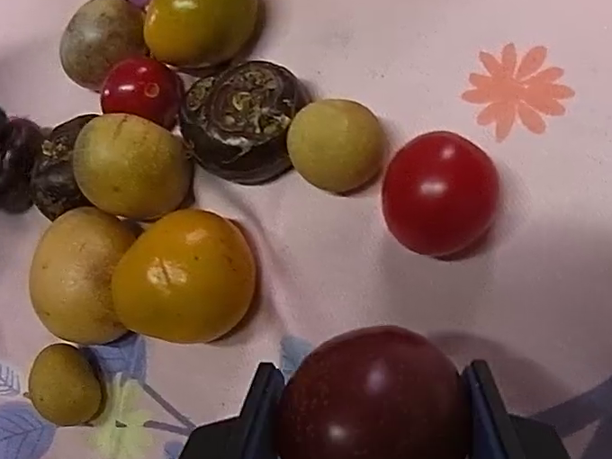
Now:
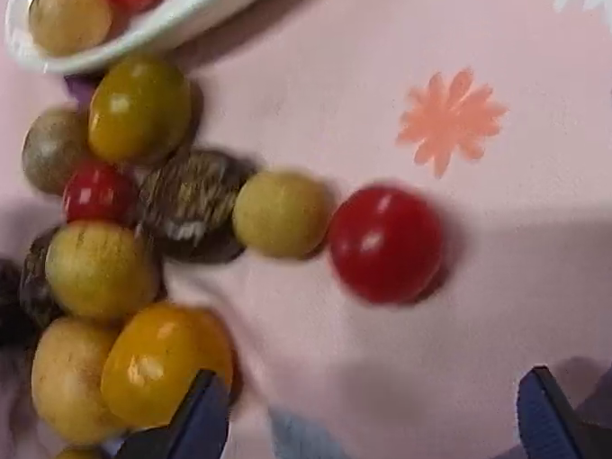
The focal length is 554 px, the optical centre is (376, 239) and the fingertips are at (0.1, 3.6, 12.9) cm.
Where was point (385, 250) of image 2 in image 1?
[442, 199]
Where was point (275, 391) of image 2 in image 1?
[294, 320]
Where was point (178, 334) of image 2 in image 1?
[208, 243]
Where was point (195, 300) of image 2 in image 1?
[225, 213]
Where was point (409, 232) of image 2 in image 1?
[467, 186]
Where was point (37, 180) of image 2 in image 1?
[72, 66]
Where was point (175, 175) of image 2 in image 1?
[230, 85]
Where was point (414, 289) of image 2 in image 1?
[458, 244]
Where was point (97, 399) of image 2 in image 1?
[103, 298]
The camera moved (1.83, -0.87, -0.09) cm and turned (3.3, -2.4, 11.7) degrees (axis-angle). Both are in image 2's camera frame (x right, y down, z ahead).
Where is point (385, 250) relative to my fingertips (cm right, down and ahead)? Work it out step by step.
In image 1: (442, 199)
Lens distortion: small
Corrected for the turn = (442, 199) rotated by (-3.3, 2.4, -11.7) degrees = (459, 216)
Parallax in x = 459 − 385 = 74 px
Pixels from centre = 459 − 376 = 83 px
Depth = (focal length × move right − pixels from centre × move ahead) / parallax = (554 × 1.83 − 83 × (-0.09)) / 74 = (1013.82 − (-7.47)) / 74 = 1021.29 / 74 = 13.8 cm
Right of the camera = (x − centre x) × depth / focal length = (385 − 376) × 13.8 / 554 = 0.2 cm
Down from the camera = (y − centre y) × depth / focal length = (250 − 239) × 13.8 / 554 = 0.3 cm
Offset = (right, down, depth) − fingertips = (0.2, 0.3, 13.8) − (0.1, 3.6, 12.9) = (0.1, -3.3, 0.9) cm
Between the fingers? no
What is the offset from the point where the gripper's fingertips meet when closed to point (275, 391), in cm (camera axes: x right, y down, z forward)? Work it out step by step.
In image 1: (294, 320)
Lens distortion: small
Corrected for the turn = (294, 320) rotated by (-3.3, 2.4, -11.7) degrees = (338, 365)
Parallax in x = 338 − 275 = 63 px
Pixels from centre = 338 − 376 = -38 px
Depth = (focal length × move right − pixels from centre × move ahead) / parallax = (554 × 1.83 − (-38) × (-0.09)) / 63 = (1013.82 − 3.42) / 63 = 1010.4 / 63 = 16.0 cm
Right of the camera ≈ -3.0 cm
Down from the camera ≈ 4.6 cm
Offset = (right, down, depth) − fingertips = (-3.0, 4.6, 16.0) − (0.1, 3.6, 12.9) = (-3.1, 1.0, 3.1) cm
Between the fingers? no
